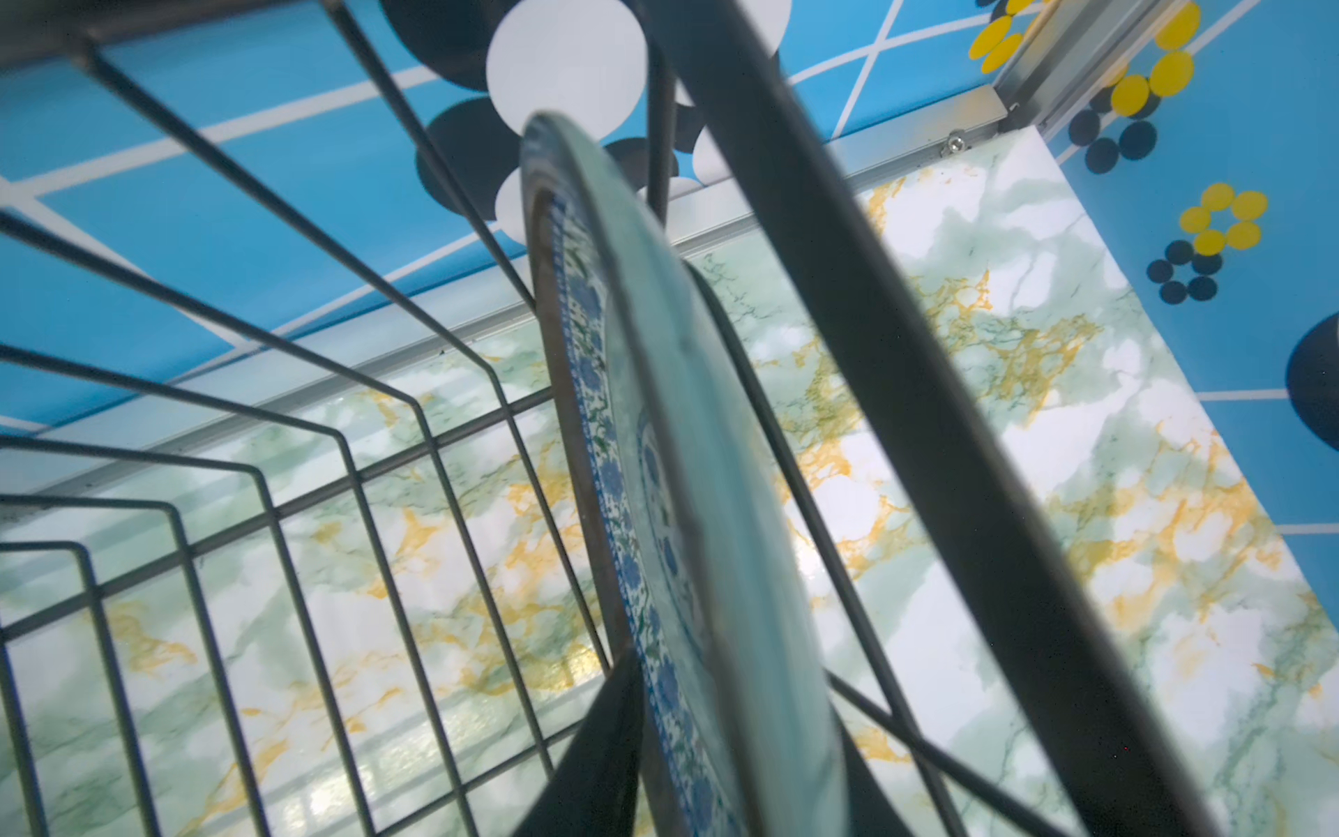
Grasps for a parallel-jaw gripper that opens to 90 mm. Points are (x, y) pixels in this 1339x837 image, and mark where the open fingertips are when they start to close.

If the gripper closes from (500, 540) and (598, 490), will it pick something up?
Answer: Yes

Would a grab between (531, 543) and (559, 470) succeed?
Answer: No

